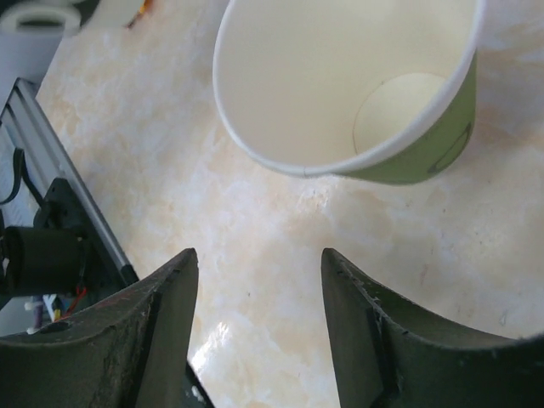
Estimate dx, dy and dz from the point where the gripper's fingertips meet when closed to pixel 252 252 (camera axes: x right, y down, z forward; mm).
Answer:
(-8, 11, 103)

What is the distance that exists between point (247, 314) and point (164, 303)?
162 millimetres

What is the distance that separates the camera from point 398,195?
7.95 inches

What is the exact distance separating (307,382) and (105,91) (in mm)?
336

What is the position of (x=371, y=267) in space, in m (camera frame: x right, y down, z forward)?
(0.055, 0.036, 0.206)

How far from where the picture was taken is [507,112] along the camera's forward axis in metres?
0.18

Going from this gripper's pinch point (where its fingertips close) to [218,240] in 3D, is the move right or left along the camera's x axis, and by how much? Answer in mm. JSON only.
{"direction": "left", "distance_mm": 34}

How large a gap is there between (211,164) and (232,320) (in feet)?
0.38

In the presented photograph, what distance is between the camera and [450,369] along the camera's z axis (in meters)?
0.05

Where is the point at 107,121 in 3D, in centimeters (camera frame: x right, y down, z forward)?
(-16.7, -8.4, 37.2)

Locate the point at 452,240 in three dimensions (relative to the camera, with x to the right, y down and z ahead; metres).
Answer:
(0.091, 0.019, 0.184)

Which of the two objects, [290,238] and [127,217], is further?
[127,217]

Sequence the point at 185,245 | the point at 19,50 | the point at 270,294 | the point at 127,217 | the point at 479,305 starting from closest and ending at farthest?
the point at 479,305 < the point at 270,294 < the point at 185,245 < the point at 127,217 < the point at 19,50

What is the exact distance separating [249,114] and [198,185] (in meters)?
0.16

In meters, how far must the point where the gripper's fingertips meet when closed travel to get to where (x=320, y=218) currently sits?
0.09

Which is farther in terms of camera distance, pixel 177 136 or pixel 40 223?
pixel 40 223

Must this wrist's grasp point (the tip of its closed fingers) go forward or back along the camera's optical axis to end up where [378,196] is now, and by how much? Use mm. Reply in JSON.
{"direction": "forward", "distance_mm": 59}

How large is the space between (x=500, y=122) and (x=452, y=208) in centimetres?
4.7

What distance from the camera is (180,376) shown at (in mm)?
116

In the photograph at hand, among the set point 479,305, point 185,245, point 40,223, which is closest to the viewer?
point 479,305

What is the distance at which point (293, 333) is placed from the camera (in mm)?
228

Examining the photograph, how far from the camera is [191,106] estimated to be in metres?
0.30

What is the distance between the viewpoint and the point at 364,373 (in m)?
0.09

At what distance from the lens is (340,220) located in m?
0.22

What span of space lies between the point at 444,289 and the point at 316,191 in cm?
9.0

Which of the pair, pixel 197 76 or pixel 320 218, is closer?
pixel 320 218

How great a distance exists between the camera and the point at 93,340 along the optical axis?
0.203ft
